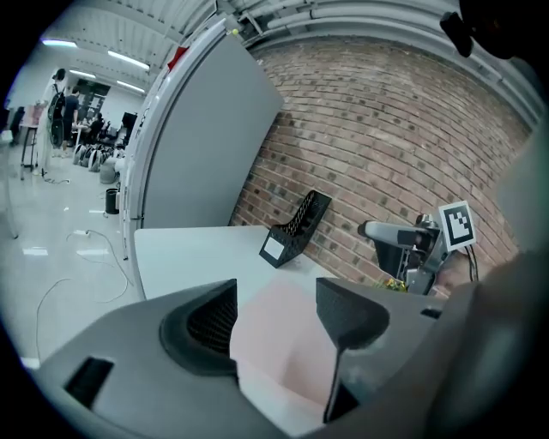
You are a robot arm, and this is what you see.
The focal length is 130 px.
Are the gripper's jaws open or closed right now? Open
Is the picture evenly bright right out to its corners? No, the corners are dark
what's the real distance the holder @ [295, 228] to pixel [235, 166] approximately 17.3 inches
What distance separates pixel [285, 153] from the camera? approximately 27.2 inches
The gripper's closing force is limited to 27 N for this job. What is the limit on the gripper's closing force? The closing force is limited to 27 N.
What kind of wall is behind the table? A brick wall
